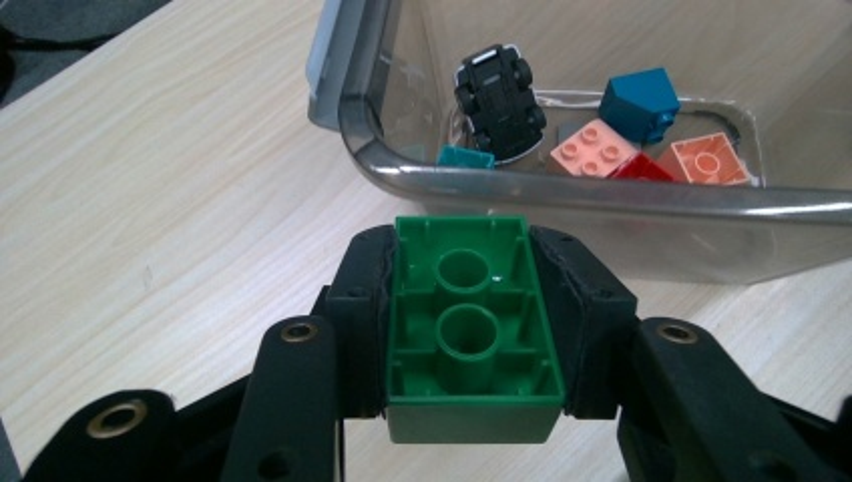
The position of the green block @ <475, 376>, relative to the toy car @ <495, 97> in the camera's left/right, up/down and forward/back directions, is 1.2 inches to the left, 4.2 inches down and 6.5 inches back.
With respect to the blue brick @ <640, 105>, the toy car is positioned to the left in the frame.
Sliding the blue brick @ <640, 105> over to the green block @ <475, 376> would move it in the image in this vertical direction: down.
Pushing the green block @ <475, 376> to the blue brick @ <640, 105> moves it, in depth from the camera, farther
